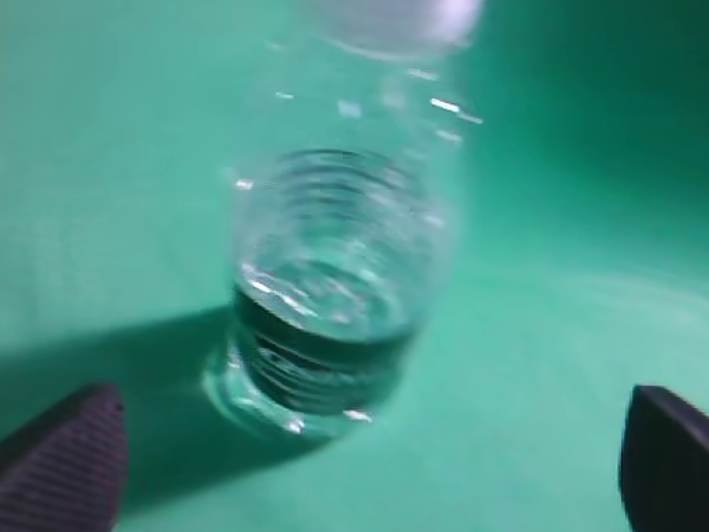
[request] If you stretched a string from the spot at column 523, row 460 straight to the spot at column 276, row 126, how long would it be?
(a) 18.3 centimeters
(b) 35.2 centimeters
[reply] (a)
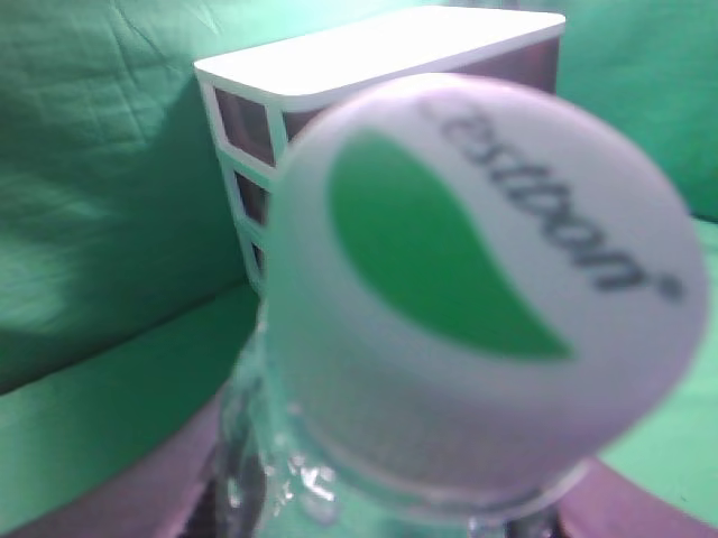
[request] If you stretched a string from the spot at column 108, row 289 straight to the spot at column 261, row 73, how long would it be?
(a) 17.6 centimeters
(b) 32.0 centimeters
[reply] (b)
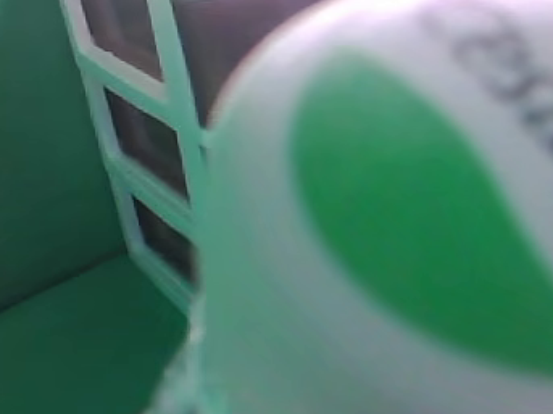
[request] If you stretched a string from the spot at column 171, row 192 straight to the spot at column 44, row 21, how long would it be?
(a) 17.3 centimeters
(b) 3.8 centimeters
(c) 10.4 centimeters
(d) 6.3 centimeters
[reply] (a)
